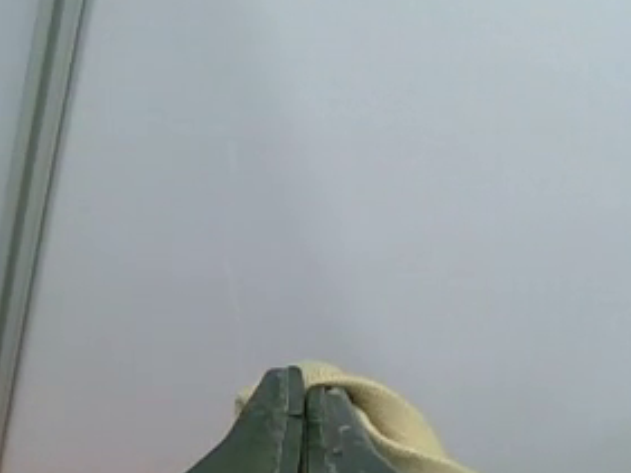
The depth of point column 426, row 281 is 29.4 inches.
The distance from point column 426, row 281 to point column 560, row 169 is 5.7 inches.
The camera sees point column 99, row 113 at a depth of 28.9 inches.
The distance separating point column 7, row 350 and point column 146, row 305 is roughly 5.2 inches.
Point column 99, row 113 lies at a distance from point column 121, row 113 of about 0.8 inches.
